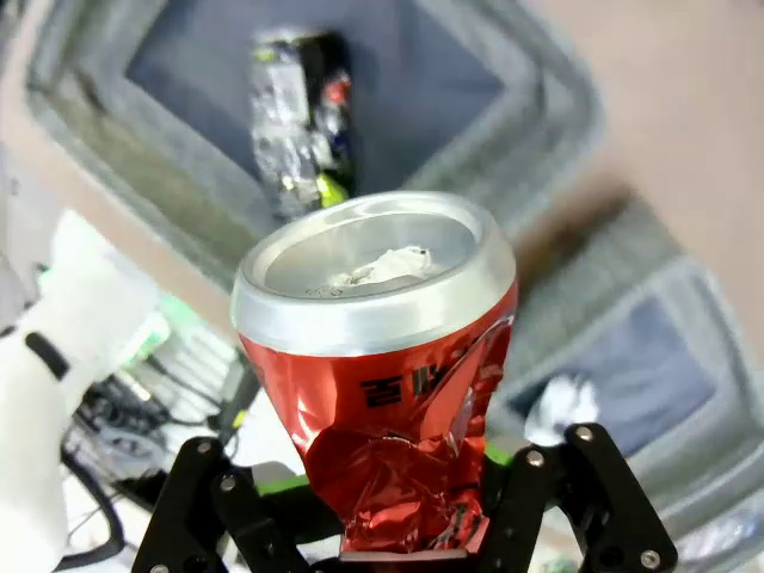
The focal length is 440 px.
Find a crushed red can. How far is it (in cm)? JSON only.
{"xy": [375, 305], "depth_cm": 7.5}
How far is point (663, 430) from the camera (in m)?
0.368
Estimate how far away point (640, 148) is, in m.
0.250
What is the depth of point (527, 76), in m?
0.226
